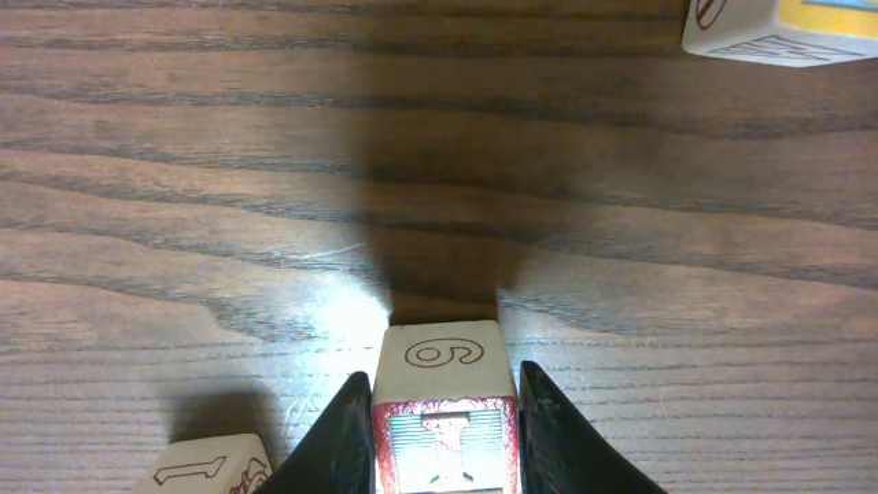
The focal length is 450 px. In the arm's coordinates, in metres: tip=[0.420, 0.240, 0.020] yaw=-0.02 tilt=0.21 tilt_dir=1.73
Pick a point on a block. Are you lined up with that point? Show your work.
Block: pixel (209, 465)
Going straight down, the gripper lands at: (434, 408)
Offset right in the picture ≈ -0.062 m
Offset up in the picture ≈ -0.030 m
Picture right, in the arm's axes = (cos(yaw), sin(yaw)) = (cos(-0.02), sin(-0.02)) = (1.000, -0.020)
Picture up, in the arm's axes = (-sin(yaw), cos(yaw)) = (0.020, 1.000)
Move = offset right × picture right + offset up × picture up = -0.062 × (1.000, -0.020) + (-0.030) × (0.020, 1.000) = (-0.063, -0.029) m
Target = tip + move = (0.420, 0.240) + (-0.063, -0.029) = (0.357, 0.211) m
Length of the move = √((-0.063)² + (-0.029)²) = 0.069 m
Lined up (within 0.02 m)? 0.069 ≥ 0.02, so no
